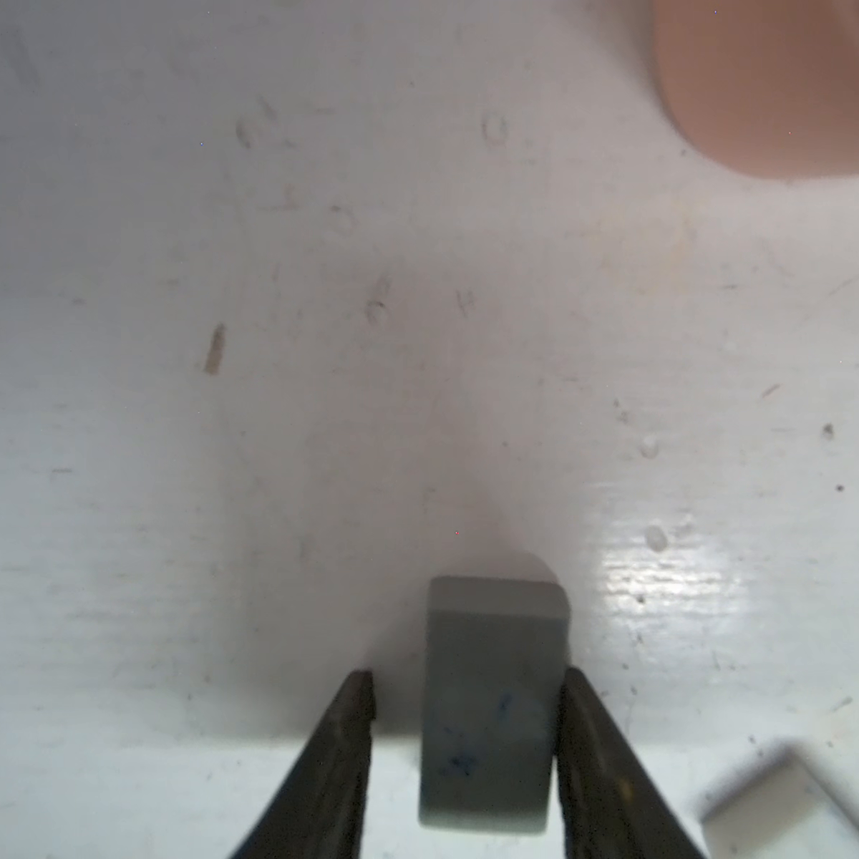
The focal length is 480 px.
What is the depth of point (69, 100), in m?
0.067
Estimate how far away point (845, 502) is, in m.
0.078
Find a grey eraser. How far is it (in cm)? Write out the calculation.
Pixel: (462, 749)
Edges: (424, 701), (558, 708)
Size in pixels = sqrt((558 - 424)^2 + (708 - 701)^2) = 134 px
Real size: about 2.2 cm
Depth = focal length * real size / size in pixels = 480 * 2.2 / 134 = 7.9 cm
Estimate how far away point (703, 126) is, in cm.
6.1
